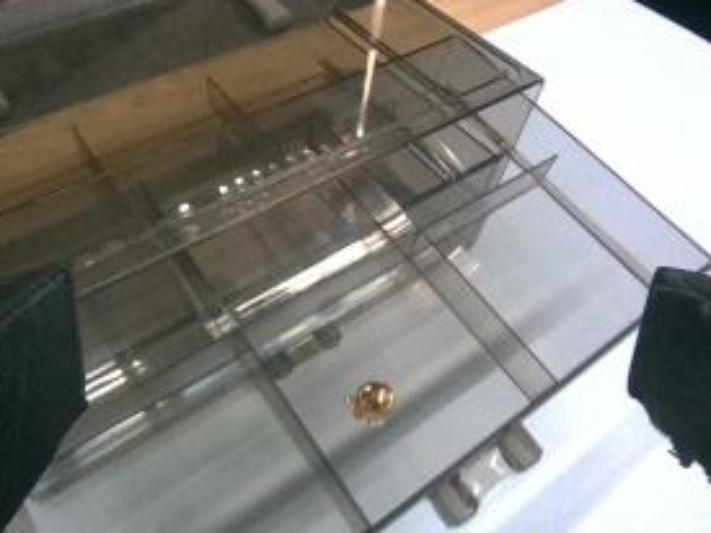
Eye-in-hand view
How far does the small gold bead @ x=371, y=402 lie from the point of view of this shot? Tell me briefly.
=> About 171 mm from the camera.
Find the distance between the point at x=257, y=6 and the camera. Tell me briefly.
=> Somewhere near 263 mm.
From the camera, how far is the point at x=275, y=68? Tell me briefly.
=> 288 mm.
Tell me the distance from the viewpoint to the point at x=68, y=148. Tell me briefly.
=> Depth: 243 mm.
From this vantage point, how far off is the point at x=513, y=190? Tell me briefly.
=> Depth: 231 mm.
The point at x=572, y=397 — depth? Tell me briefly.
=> Roughly 263 mm from the viewpoint.
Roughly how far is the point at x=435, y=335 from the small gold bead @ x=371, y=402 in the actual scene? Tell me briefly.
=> Best guess: 107 mm.
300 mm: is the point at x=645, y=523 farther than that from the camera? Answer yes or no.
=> no
